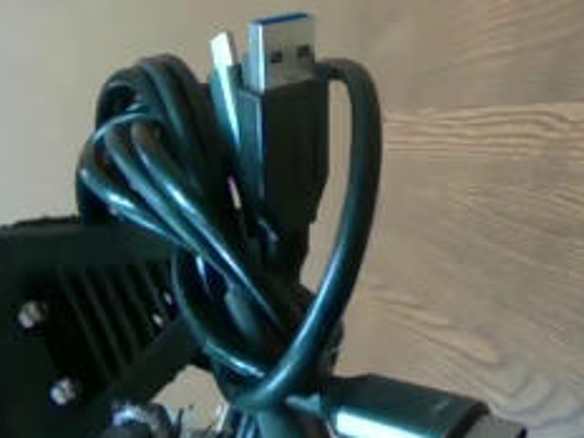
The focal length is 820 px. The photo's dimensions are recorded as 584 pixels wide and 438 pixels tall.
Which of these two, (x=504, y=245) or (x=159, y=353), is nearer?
(x=159, y=353)

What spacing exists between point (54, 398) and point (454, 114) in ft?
1.587

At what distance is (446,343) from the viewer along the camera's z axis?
609 mm

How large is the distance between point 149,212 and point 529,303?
36.4 cm

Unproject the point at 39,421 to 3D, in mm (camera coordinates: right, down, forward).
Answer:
(-60, 48, 211)

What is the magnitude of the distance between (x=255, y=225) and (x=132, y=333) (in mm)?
76

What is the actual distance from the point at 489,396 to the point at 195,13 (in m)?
0.574

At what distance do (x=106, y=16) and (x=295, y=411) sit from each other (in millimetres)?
827

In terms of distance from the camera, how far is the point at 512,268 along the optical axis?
1.696 ft

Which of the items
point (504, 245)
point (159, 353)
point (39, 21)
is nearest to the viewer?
point (159, 353)

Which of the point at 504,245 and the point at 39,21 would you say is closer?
the point at 504,245

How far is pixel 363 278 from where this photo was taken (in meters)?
0.837

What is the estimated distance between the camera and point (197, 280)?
0.530ft

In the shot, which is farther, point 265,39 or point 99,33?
point 99,33

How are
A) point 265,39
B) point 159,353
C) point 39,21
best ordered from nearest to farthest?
point 265,39 < point 159,353 < point 39,21

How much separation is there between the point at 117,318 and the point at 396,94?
615 mm

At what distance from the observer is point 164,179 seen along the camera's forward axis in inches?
6.30

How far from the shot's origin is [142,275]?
0.219 meters

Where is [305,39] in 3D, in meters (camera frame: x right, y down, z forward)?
(0.003, -0.033, 0.149)

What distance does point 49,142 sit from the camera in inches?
35.64

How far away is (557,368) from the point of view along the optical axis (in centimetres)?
44.9

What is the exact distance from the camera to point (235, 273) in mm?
153

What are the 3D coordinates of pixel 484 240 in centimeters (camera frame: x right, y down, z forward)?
(13.4, 1.5, 56.1)
